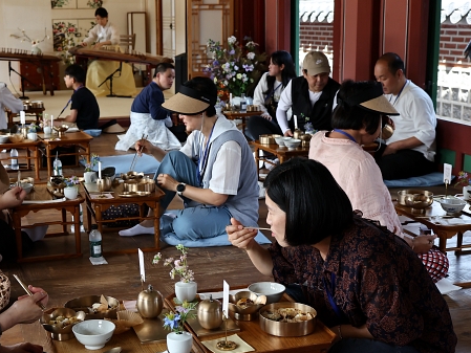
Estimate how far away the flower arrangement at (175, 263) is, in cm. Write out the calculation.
Opposite edges: (153, 256), (193, 281)
Actual size ~ 17.8 cm
Apparent size = sqrt((193 - 153)**2 + (281 - 256)**2) = 47 px
Focal length ~ 730 px
Distance from the camera = focal length * actual size / apparent size = 730 * 17.8 / 47 = 276.5 cm
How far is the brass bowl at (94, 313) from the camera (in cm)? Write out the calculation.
Opposite edges: (64, 306), (118, 307)
Actual size ~ 19.7 cm
Apparent size = sqrt((118 - 64)**2 + (307 - 306)**2) = 54 px
Distance from the camera = focal length * actual size / apparent size = 730 * 19.7 / 54 = 266.3 cm
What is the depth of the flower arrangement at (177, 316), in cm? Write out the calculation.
Opposite edges: (186, 302), (172, 331)
Actual size ~ 10.8 cm
Apparent size = sqrt((186 - 172)**2 + (331 - 302)**2) = 32 px
Distance from the camera = focal length * actual size / apparent size = 730 * 10.8 / 32 = 246.4 cm
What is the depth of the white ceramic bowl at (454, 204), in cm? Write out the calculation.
Opposite edges: (440, 203), (466, 203)
Actual size ~ 14.6 cm
Apparent size = 466 - 440 = 26 px
Distance from the camera = focal length * actual size / apparent size = 730 * 14.6 / 26 = 409.9 cm
